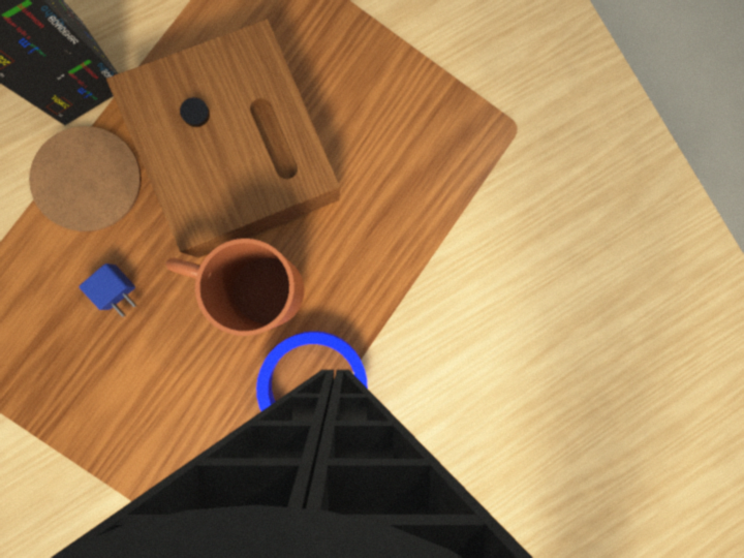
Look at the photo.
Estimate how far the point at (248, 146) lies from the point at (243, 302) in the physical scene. Approx. 14cm
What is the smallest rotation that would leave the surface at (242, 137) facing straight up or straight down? Approx. 0 deg
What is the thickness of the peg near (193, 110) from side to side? Approx. 2cm
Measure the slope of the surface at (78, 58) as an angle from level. Approx. 90 deg
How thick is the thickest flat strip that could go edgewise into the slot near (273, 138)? Approx. 2cm
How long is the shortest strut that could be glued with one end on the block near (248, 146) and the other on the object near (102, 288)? Approx. 6cm
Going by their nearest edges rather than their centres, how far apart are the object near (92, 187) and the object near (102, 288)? Approx. 3cm
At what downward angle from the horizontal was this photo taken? Approx. 85 deg
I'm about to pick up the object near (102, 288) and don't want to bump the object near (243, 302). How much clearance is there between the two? Approx. 6cm
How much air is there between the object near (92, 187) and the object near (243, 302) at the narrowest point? Approx. 9cm
